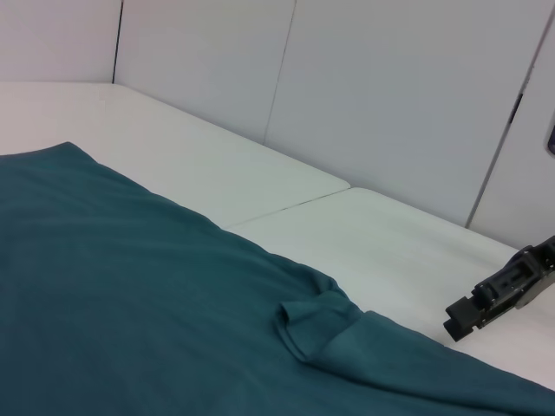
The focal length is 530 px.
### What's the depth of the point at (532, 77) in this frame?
approx. 732 mm

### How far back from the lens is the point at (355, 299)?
approx. 512 mm

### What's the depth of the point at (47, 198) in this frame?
approx. 554 mm

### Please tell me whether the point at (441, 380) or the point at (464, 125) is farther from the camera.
the point at (464, 125)

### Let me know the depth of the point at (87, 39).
approx. 1059 mm

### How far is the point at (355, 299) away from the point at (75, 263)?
approx. 259 mm

